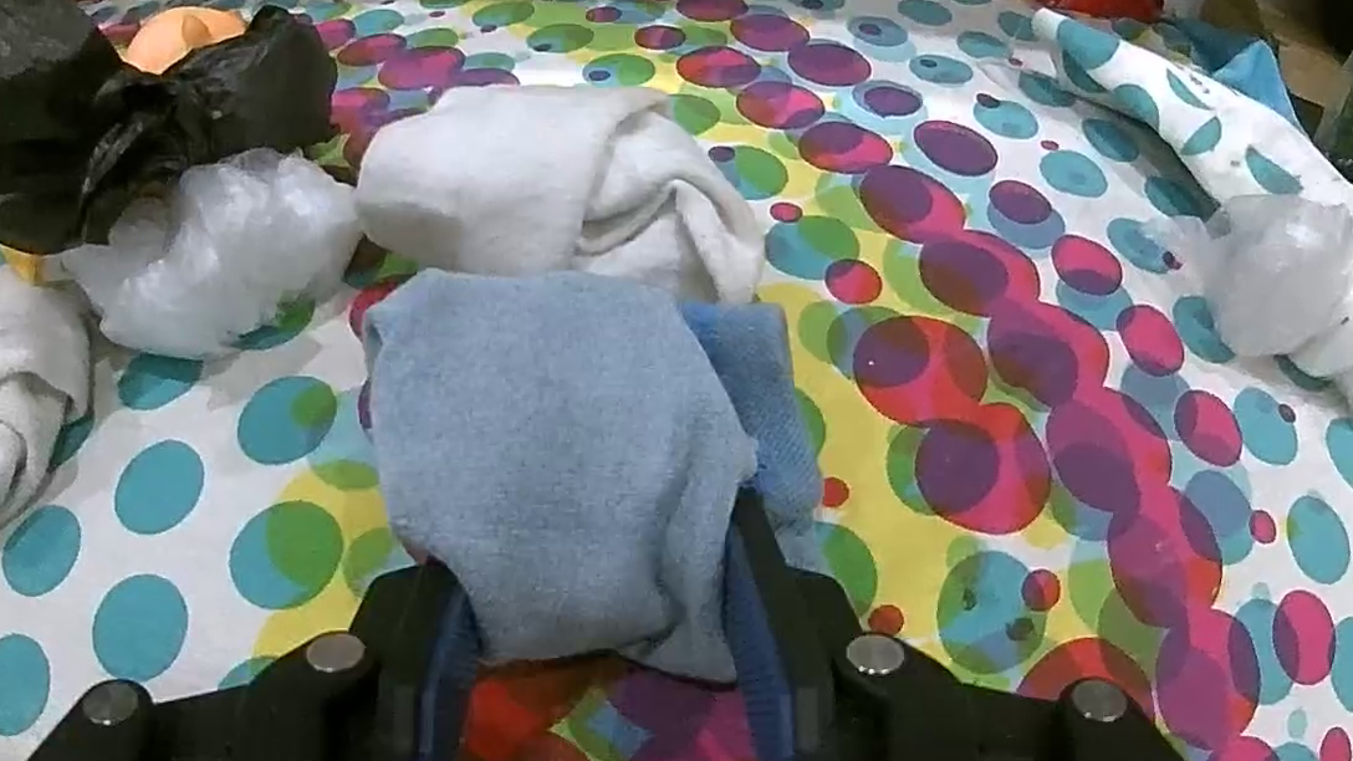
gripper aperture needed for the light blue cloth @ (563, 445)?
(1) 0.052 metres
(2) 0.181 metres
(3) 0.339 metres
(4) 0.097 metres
(1)
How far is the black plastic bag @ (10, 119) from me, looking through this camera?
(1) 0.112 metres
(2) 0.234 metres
(1)
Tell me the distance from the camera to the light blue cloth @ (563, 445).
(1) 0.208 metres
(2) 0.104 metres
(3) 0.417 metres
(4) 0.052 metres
(2)
